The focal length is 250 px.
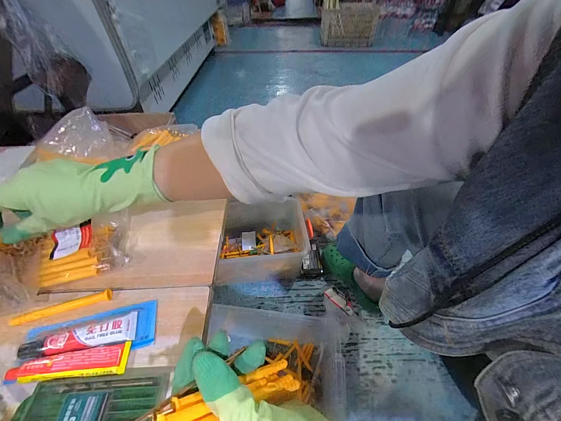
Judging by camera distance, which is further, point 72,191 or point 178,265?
point 178,265

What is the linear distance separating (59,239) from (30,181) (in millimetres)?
101

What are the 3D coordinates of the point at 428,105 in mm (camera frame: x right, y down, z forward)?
(100, -71, 170)

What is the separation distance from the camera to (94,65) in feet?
2.959

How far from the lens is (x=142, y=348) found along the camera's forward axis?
253mm

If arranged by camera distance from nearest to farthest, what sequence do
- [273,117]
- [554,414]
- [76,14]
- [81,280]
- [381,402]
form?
[554,414]
[273,117]
[81,280]
[381,402]
[76,14]

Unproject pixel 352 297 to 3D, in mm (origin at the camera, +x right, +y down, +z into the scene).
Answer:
(219, 264, 761)

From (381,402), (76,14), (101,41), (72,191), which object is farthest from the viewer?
(101,41)

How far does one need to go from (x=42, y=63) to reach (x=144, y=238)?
2.684 ft

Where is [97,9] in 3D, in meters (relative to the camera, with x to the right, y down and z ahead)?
(-0.559, -0.615, 0.766)

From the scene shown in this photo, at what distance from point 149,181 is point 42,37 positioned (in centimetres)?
85.1

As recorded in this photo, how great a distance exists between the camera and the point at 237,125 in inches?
9.44

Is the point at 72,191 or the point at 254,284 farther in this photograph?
the point at 254,284

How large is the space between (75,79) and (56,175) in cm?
84.8

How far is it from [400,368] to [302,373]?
25.5 centimetres

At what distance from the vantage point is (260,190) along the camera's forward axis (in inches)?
10.39

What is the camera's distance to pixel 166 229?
0.367 metres

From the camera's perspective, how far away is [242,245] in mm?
840

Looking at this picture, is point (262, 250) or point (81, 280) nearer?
point (81, 280)

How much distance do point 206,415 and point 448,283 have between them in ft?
0.752

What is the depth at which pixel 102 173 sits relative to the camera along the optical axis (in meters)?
0.277

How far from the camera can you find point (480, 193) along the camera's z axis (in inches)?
7.19

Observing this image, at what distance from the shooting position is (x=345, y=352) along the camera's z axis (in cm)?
66.4
